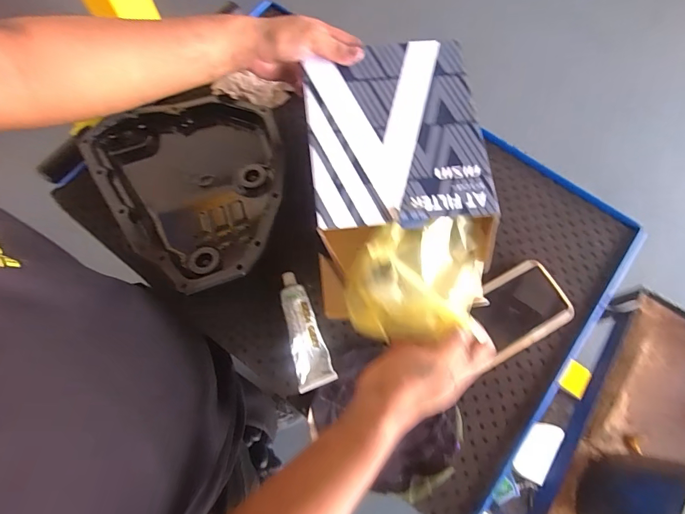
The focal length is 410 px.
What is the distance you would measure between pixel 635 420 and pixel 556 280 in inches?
11.89

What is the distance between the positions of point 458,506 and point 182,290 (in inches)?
15.53

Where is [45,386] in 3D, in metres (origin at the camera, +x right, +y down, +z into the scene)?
(-0.168, 0.073, 0.231)

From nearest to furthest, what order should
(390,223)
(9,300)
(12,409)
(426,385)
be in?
(12,409)
(9,300)
(426,385)
(390,223)

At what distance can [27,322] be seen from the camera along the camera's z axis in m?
0.252

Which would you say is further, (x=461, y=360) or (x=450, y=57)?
(x=450, y=57)

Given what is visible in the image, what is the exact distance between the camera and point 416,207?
0.437 meters

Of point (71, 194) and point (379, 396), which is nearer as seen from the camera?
point (379, 396)

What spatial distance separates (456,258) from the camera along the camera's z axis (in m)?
0.446

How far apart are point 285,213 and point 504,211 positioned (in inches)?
11.88

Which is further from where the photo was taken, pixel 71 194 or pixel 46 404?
pixel 71 194

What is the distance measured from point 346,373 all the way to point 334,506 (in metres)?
0.169

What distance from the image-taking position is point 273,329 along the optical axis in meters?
0.514

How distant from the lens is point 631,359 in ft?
2.036

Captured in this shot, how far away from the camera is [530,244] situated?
21.54 inches

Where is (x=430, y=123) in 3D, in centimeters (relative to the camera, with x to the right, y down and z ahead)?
(10.1, -15.4, 47.0)

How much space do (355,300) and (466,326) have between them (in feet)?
0.382

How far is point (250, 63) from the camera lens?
482mm

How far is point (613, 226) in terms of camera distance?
0.558 metres

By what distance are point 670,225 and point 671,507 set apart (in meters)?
1.832

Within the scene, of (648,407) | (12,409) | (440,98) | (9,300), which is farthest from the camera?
(648,407)

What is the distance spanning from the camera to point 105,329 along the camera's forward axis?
32.0 cm

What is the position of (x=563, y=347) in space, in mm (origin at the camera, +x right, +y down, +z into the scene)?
(271, 111, 500)
